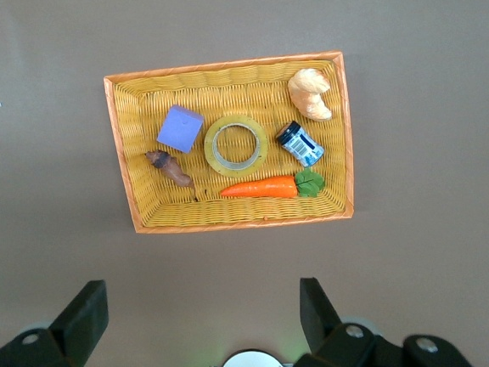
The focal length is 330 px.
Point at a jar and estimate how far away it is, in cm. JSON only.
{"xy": [300, 143], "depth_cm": 56.9}
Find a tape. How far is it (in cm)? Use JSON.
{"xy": [235, 143], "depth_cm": 61.8}
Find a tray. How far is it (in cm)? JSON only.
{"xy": [130, 164], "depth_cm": 57.6}
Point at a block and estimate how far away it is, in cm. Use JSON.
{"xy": [180, 127], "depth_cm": 55.3}
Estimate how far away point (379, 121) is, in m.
0.598
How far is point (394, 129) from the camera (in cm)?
59.9
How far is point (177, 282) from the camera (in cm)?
68.1
